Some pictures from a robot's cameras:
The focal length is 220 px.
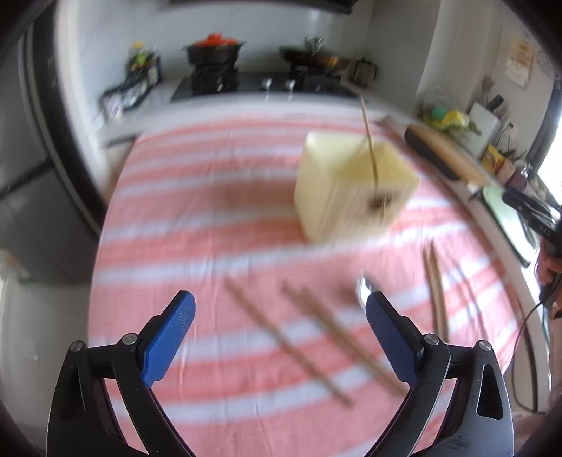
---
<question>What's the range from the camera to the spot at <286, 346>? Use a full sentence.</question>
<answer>From the viewpoint of this photo, the spot at <286, 346> is 23.7 cm away.</answer>
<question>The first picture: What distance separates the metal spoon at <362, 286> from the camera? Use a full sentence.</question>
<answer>Looking through the camera, the metal spoon at <362, 286> is about 27.4 cm away.</answer>
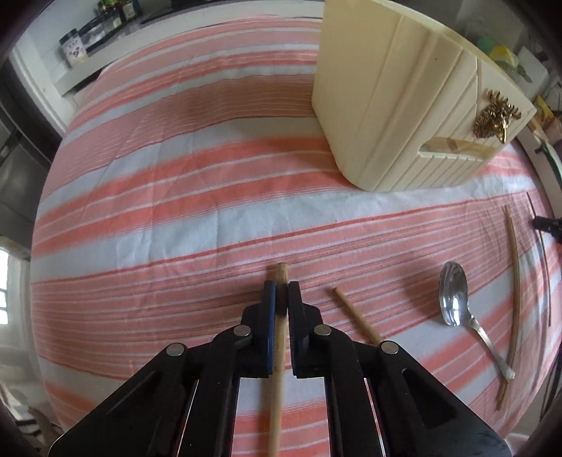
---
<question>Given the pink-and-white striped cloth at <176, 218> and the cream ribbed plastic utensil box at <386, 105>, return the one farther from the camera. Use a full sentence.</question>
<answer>Between the pink-and-white striped cloth at <176, 218> and the cream ribbed plastic utensil box at <386, 105>, the greater distance from the camera belongs to the pink-and-white striped cloth.</answer>
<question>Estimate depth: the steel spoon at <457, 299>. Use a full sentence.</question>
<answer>From the lens, the steel spoon at <457, 299> is about 10.3 cm away.</answer>
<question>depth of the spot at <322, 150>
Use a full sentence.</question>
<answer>From where the picture was taken, the spot at <322, 150> is about 15.9 cm away.</answer>
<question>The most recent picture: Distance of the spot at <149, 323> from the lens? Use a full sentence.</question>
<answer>The distance between the lens and the spot at <149, 323> is 11.3 cm.</answer>
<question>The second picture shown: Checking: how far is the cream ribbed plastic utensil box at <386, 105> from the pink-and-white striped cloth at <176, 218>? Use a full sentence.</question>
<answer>From the cream ribbed plastic utensil box at <386, 105> to the pink-and-white striped cloth at <176, 218> it is 14.2 cm.</answer>
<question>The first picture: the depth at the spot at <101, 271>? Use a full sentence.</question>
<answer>The spot at <101, 271> lies at roughly 25.4 cm from the camera.</answer>
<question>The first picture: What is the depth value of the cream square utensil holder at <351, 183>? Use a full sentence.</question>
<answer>The distance from the camera to the cream square utensil holder at <351, 183> is 23.4 cm.</answer>
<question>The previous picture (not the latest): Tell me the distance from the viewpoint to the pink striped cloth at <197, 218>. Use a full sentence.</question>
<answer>Measured from the camera, the pink striped cloth at <197, 218> is 33.5 cm away.</answer>
